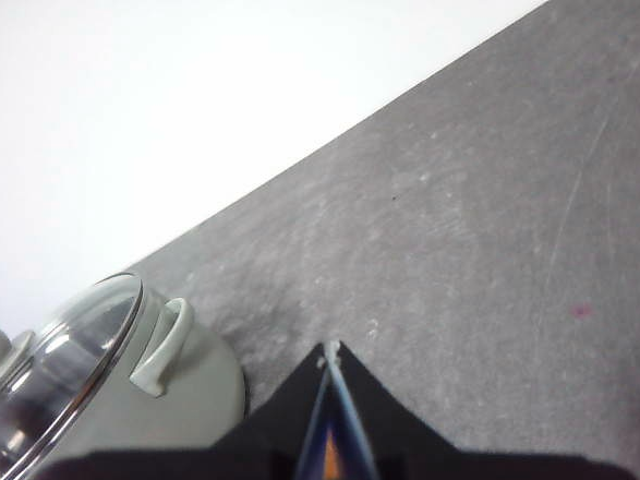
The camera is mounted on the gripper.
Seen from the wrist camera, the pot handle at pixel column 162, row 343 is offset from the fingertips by 11 centimeters to the left.
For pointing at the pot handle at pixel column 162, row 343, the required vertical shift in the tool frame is down.
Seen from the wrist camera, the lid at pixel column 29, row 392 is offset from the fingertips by 25 centimeters to the left.
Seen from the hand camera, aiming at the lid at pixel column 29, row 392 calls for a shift down.
